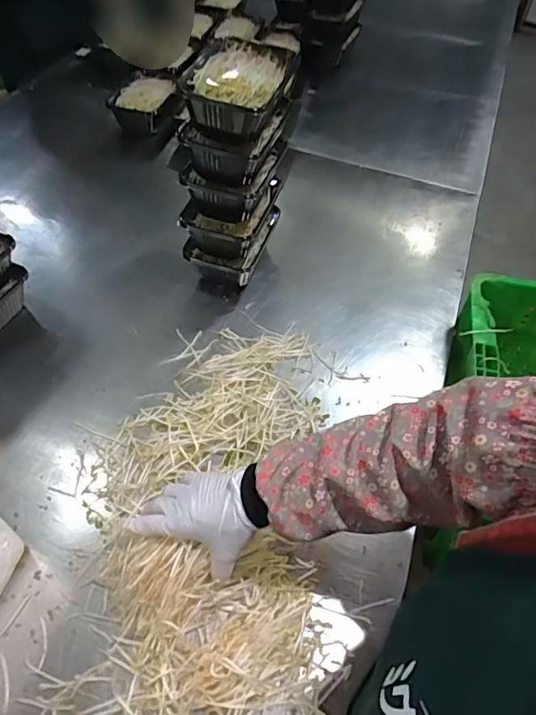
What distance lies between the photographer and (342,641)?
1.795ft

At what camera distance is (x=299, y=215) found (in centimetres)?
105.6

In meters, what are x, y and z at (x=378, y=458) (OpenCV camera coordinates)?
(0.096, 0.088, 0.441)

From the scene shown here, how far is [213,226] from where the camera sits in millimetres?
773

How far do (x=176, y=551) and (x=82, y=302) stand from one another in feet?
1.486

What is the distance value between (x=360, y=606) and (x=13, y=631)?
0.378m

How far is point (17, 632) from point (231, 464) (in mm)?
292

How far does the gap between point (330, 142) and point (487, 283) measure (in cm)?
57.0

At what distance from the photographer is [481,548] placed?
1.090ft

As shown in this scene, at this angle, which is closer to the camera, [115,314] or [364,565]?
[364,565]

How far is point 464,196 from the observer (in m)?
1.083

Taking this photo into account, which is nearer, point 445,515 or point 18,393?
point 445,515

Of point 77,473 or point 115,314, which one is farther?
point 115,314

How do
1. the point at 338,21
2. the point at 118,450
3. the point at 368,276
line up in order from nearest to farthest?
the point at 118,450 < the point at 368,276 < the point at 338,21

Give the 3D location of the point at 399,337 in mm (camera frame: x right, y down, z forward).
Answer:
(212, -32, 815)

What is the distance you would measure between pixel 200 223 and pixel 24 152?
60.1 centimetres

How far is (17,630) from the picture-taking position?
54.0cm

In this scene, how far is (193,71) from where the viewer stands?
2.093 feet

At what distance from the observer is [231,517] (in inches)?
19.85

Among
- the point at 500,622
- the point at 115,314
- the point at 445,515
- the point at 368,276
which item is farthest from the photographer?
the point at 368,276

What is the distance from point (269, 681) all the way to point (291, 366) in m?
0.406

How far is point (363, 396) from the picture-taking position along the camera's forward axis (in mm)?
738

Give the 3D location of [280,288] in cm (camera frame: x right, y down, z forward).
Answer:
(2.1, -11.8, 86.5)
